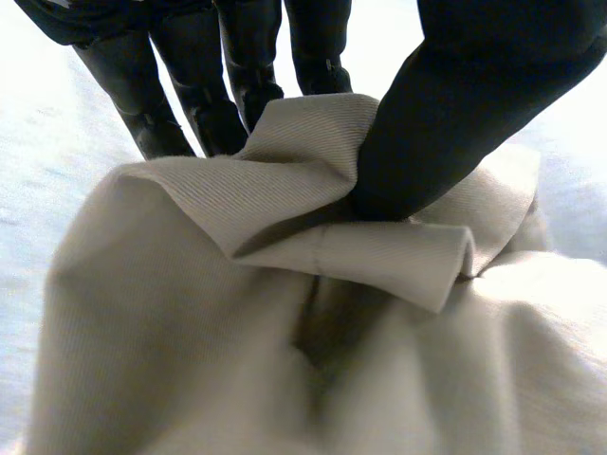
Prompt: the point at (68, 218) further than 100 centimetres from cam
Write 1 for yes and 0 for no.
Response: 0

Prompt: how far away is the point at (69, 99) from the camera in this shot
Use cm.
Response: roughly 56.5 centimetres

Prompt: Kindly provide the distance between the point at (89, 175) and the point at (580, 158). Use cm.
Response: roughly 138.1 centimetres

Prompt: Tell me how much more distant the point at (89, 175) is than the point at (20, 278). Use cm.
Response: roughly 7.8 centimetres

